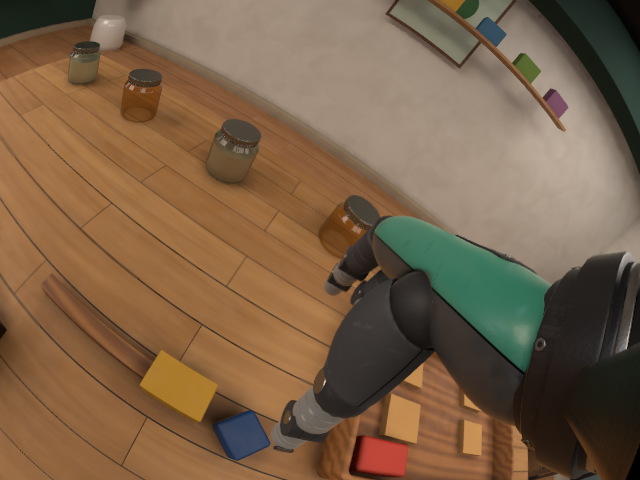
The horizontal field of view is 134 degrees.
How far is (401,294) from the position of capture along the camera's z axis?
0.093 metres

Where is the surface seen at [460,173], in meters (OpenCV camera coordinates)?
(1.551, -0.734, 2.683)

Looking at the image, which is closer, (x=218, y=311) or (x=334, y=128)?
(x=218, y=311)

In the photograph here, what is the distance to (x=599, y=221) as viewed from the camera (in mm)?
2310

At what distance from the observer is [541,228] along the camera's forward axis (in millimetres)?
2706

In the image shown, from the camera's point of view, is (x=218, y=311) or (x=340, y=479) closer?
(x=340, y=479)

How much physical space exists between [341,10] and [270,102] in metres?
1.277

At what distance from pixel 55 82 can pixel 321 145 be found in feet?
8.342

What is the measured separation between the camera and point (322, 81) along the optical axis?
249.2 cm

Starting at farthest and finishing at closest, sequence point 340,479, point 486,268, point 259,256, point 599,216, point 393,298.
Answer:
1. point 599,216
2. point 259,256
3. point 340,479
4. point 393,298
5. point 486,268

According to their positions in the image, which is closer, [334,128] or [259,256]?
[259,256]

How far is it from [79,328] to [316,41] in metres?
2.904

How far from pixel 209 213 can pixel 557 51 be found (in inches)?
131.39

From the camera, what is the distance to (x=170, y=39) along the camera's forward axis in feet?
7.973

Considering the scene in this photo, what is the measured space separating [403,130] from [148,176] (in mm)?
2620

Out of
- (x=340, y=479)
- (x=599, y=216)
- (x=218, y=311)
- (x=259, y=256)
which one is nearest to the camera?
(x=340, y=479)

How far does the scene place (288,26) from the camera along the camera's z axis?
2.184 m

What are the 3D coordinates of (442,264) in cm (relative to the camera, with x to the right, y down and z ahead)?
(4.3, 0.9, 8.8)

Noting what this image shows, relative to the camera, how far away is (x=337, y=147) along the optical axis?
282.2cm

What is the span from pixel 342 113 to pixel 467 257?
2907 mm

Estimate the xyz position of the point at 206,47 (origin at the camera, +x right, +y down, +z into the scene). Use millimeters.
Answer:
(-1333, -2261, 2458)

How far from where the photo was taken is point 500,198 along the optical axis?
2.690 meters

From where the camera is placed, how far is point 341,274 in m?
0.218
